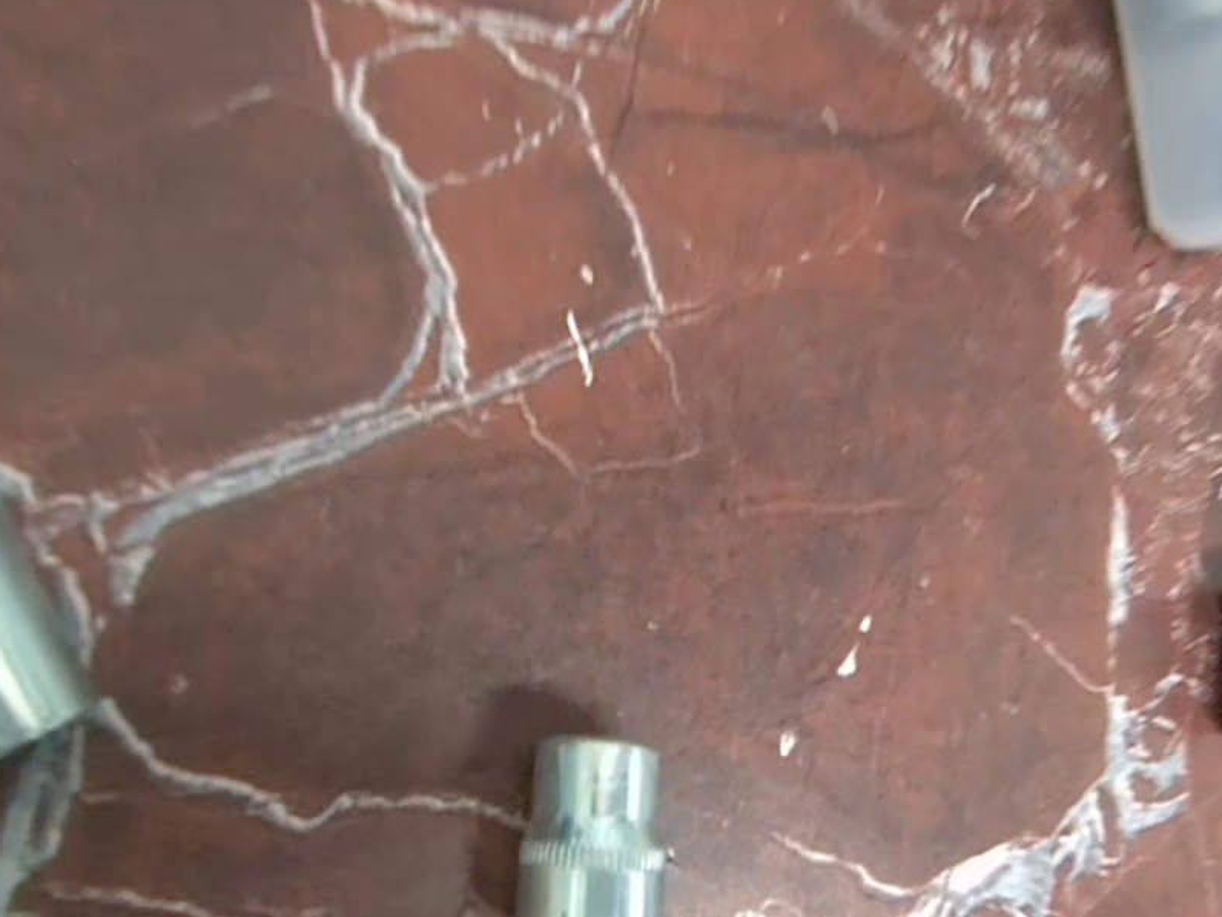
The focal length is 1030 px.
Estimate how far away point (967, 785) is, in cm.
16.3
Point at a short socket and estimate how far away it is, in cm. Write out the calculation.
Pixel: (590, 844)
Opposite edges: (524, 841), (665, 848)
Apparent span = sqrt((665 - 524)^2 + (848 - 841)^2) = 141 px
Physical span ≈ 1.7 cm
Distance from the camera = focal length * physical span / apparent span = 1030 * 1.7 / 141 = 12.4 cm
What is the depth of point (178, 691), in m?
0.121
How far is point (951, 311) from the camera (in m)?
0.169
